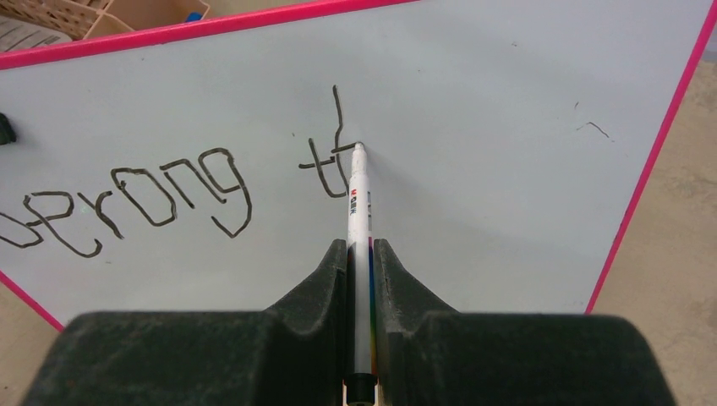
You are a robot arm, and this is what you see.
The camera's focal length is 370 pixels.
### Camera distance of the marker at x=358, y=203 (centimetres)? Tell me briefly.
Estimated at 16.2cm.

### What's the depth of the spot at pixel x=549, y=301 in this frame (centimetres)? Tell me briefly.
About 31.0cm from the camera.

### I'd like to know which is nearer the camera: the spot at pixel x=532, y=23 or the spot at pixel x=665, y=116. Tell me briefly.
The spot at pixel x=532, y=23, by the look of it.

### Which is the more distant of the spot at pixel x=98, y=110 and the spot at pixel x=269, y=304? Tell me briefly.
The spot at pixel x=269, y=304.

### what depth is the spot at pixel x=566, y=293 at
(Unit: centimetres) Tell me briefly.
Roughly 30.5cm.

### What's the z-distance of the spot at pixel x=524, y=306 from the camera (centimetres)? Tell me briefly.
Depth: 31.0cm.

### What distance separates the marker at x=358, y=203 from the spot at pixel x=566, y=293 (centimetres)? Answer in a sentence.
I'd say 23.5cm.

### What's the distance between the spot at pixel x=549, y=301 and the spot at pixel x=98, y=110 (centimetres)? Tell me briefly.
approx 34.0cm

